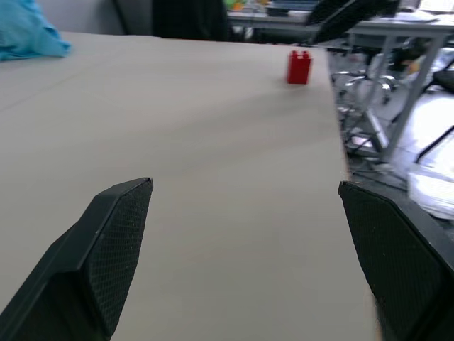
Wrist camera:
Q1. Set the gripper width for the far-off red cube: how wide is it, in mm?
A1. Approximately 36 mm.

